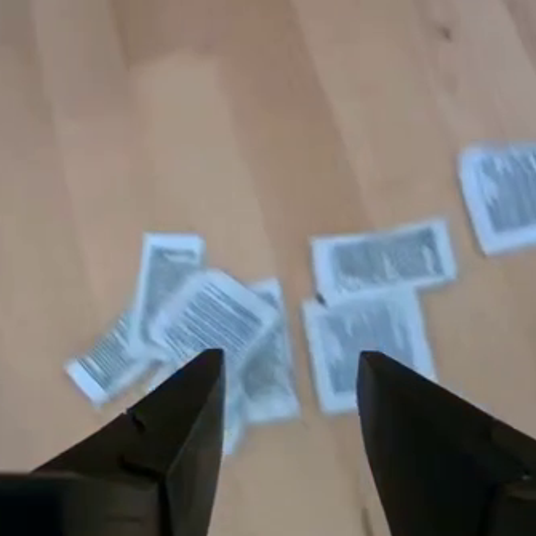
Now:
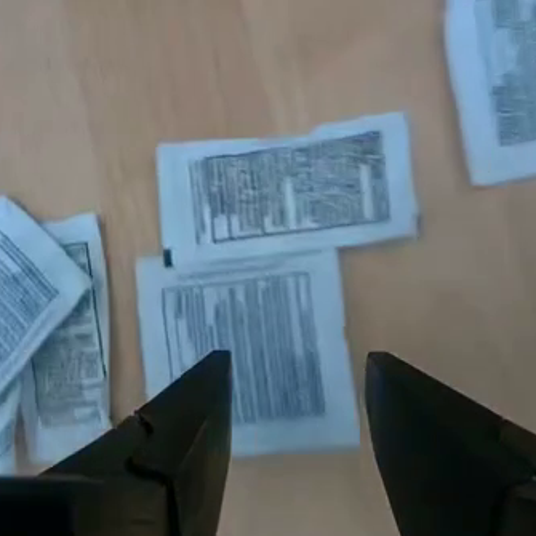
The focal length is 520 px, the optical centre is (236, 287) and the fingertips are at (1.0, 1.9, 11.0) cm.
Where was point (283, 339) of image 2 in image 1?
[391, 341]
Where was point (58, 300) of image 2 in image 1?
[261, 325]
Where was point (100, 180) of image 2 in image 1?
[276, 259]
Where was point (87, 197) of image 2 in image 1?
[269, 269]
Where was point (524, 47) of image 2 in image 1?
[500, 185]
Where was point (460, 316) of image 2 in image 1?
[486, 323]
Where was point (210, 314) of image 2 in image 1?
[349, 329]
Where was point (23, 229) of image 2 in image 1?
[233, 288]
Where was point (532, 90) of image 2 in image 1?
[506, 206]
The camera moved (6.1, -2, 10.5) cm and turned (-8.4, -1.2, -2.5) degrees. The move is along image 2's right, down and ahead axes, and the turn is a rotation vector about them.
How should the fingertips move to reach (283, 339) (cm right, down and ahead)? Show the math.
Match in image 1: (391, 341)
Lens distortion: small
With the camera's turn undone = (391, 341) rotated by (8.4, 1.2, 2.5) degrees = (401, 272)
Shift in x = 401 - 283 = 118 px
Pixels from centre = 401 - 236 = 165 px
Depth = (focal length * move right - pixels from centre * move ahead) / shift = (520 * 6.1 - 165 * 10.5) / 118 = (3172 - 1732.5) / 118 = 1439.5 / 118 = 12.2 cm
Right of the camera = (x - centre x) * depth / focal length = (283 - 236) * 12.2 / 520 = 1.1 cm
Down from the camera = (y - centre y) * depth / focal length = (339 - 287) * 12.2 / 520 = 1.2 cm
Offset = (right, down, depth) - fingertips = (1.1, 1.2, 12.2) - (1.0, 1.9, 11.0) = (0.1, -0.7, 1.2) cm
Would closing now pinch that exact spot? maybe
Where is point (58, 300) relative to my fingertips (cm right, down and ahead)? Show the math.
Match in image 1: (261, 325)
Lens distortion: small
With the camera's turn undone = (261, 325) rotated by (8.4, 1.2, 2.5) degrees = (272, 250)
Shift in x = 272 - 58 = 214 px
Pixels from centre = 272 - 236 = 36 px
Depth = (focal length * move right - pixels from centre * move ahead) / shift = (520 * 6.1 - 36 * 10.5) / 214 = (3172 - 378) / 214 = 2794 / 214 = 13.1 cm
Right of the camera = (x - centre x) * depth / focal length = (58 - 236) * 13.1 / 520 = -4.5 cm
Down from the camera = (y - centre y) * depth / focal length = (300 - 287) * 13.1 / 520 = 0.3 cm
Offset = (right, down, depth) - fingertips = (-4.5, 0.3, 13.1) - (1.0, 1.9, 11.0) = (-5.5, -1.6, 2.1) cm
Would closing now pinch that exact spot? no
